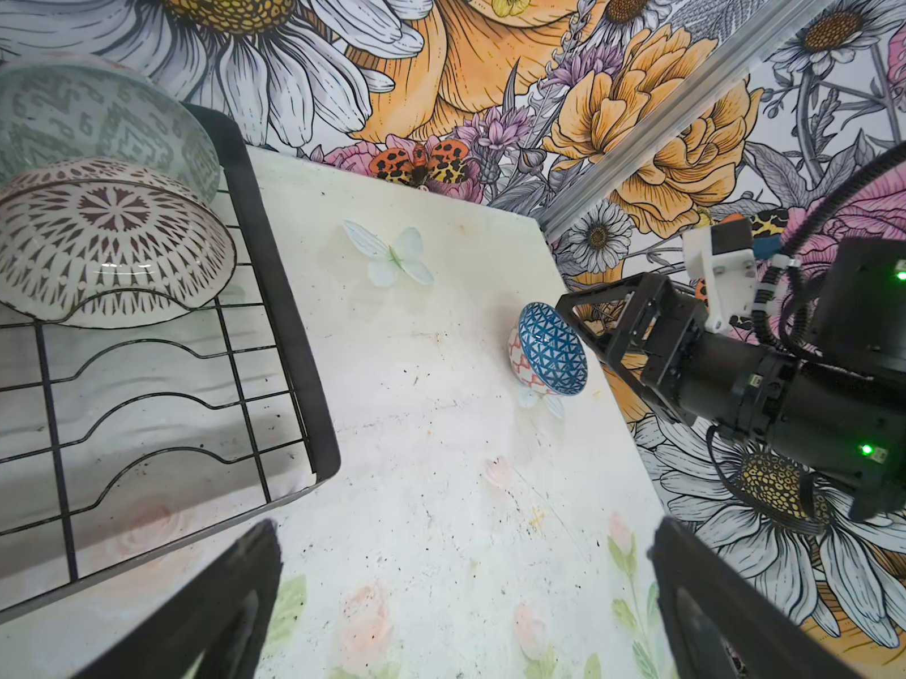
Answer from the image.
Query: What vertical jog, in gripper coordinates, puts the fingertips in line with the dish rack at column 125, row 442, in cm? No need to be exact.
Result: down: 7
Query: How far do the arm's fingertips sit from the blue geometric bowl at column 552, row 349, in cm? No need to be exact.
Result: 40
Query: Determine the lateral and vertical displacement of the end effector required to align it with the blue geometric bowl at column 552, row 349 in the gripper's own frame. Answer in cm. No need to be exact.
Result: right: 10; down: 15
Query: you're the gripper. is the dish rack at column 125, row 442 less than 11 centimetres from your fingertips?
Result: no
